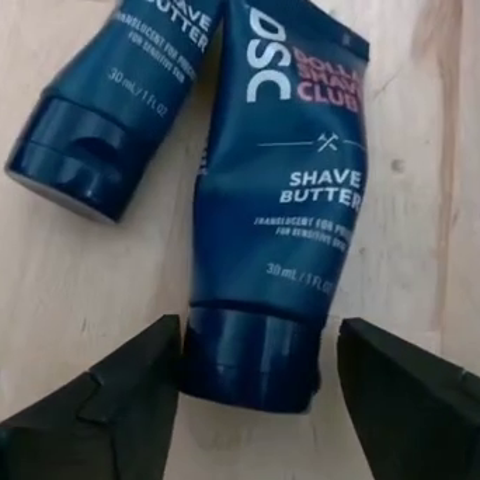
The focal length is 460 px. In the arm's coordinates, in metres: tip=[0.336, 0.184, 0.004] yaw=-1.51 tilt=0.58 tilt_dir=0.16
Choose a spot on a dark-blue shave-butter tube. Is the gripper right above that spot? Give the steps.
Dark-blue shave-butter tube: at (280, 211)
Going straight down, the gripper lands at: (255, 334)
Offset right in the picture ≈ 0.004 m
Offset up in the picture ≈ 0.023 m
Picture right, in the arm's axes = (cos(yaw), sin(yaw)) = (cos(-1.51), sin(-1.51)) = (0.061, -0.998)
Picture up, in the arm's axes = (-sin(yaw), cos(yaw)) = (0.998, 0.061)
Move = offset right * picture right + offset up * picture up = 0.004 * (0.061, -0.998) + 0.023 * (0.998, 0.061) = (0.023, -0.003) m
Goal = tip + move = (0.336, 0.184) + (0.023, -0.003) = (0.359, 0.181) m
Distance to move = sqrt(0.023^2 + (-0.003)^2) = 0.023 m
Lined up (within 0.02 m)? 0.023 >= 0.02, so no
